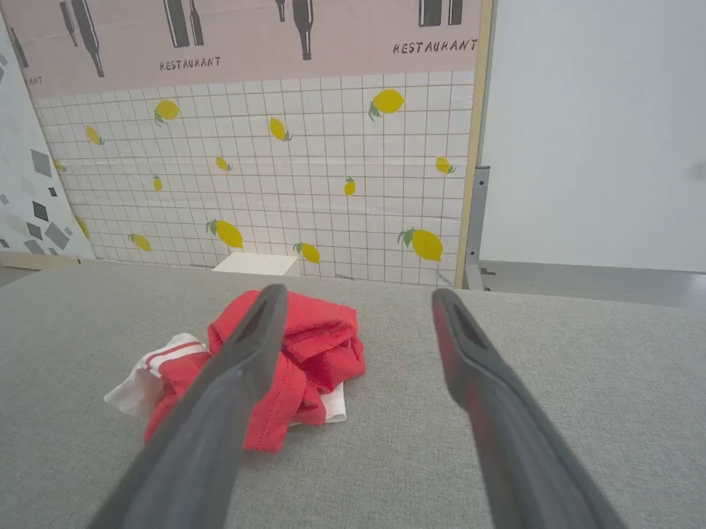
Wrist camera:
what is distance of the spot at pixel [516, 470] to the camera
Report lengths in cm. 6.1 cm
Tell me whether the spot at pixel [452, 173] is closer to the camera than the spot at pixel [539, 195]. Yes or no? yes
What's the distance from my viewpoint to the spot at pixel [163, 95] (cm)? 94.4 cm
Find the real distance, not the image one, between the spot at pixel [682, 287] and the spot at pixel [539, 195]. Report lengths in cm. 51.8 cm
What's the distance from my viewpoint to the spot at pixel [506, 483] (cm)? 6.3 cm
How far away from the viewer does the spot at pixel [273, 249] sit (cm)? 109.6 cm
